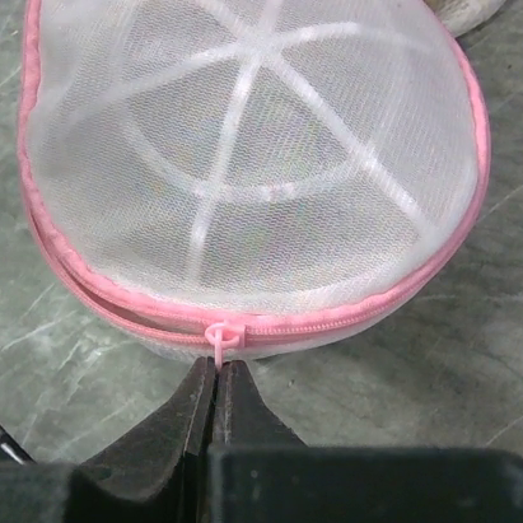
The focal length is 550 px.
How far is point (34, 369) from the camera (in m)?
0.299
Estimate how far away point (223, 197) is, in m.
0.150
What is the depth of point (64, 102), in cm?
16.9
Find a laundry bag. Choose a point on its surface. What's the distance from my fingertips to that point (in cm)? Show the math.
Where the fingertips would meet: pixel (222, 372), depth ≈ 14.9 cm
Laundry bag: pixel (255, 136), depth ≈ 15.0 cm
Ahead = object depth - fingertip depth = 15.0 - 14.9 = 0.1 cm
Right of the fingertips ≈ 0.9 cm
Down from the fingertips ≈ -6.4 cm
Distance = sqrt(ahead^2 + right^2 + down^2) = sqrt(0.1^2 + 0.9^2 + (-6.4)^2) = 6.5 cm
